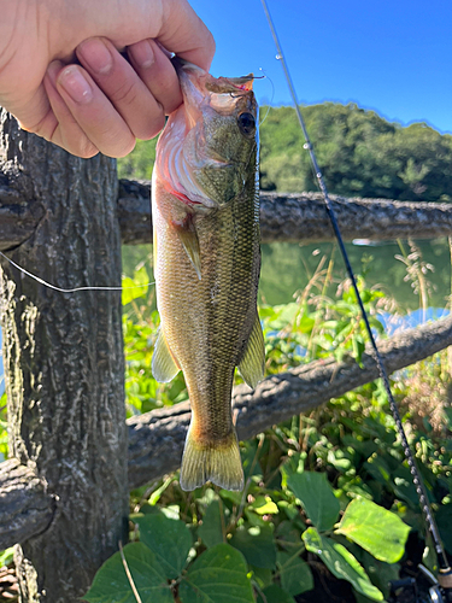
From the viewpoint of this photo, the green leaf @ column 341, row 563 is 61 centimetres away.
